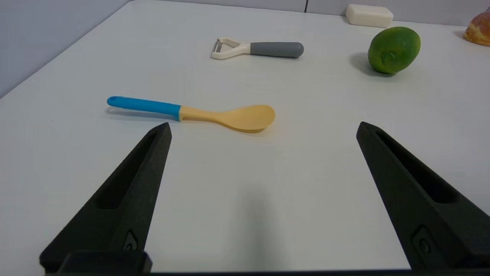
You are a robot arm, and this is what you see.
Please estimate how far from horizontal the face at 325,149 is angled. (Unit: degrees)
Approx. 0 deg.
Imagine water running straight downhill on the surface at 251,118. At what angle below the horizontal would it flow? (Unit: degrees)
Approx. 10 deg.
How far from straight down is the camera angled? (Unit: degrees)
Approx. 46 deg.
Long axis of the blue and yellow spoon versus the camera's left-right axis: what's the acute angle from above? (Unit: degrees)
Approx. 3 deg.
